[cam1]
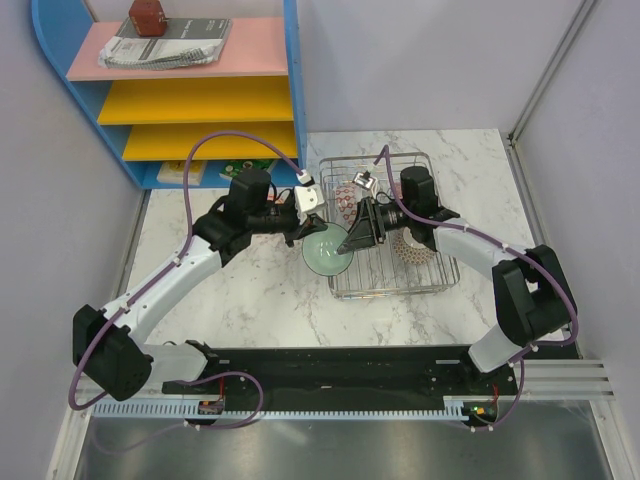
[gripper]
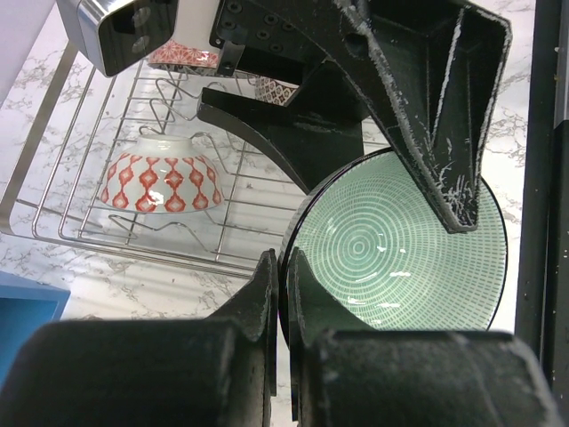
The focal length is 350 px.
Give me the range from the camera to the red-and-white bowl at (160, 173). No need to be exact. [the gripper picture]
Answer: About 295 mm
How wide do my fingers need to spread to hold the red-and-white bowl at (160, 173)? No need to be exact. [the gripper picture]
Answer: About 97 mm
